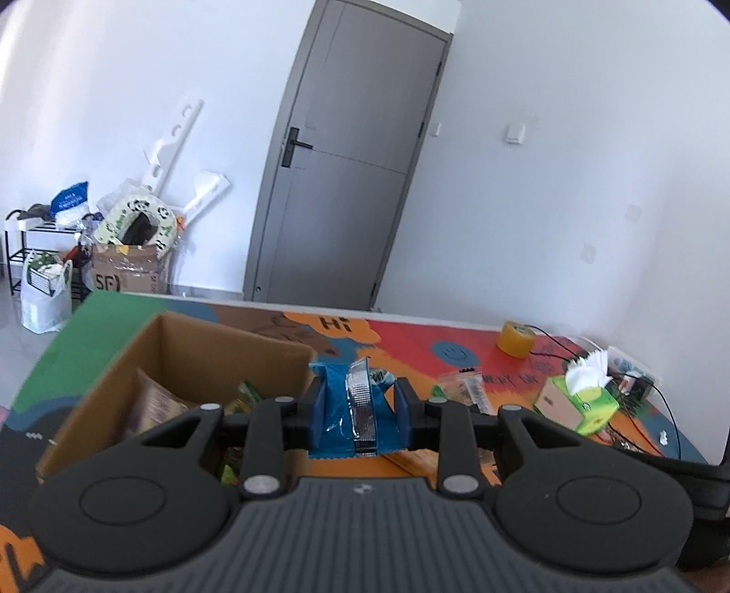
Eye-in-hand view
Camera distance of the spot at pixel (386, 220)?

2.05 metres.

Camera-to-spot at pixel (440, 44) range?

1.60 metres.

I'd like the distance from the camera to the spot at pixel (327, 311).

0.61 metres.

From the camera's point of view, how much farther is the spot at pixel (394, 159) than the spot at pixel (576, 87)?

1.04 metres.

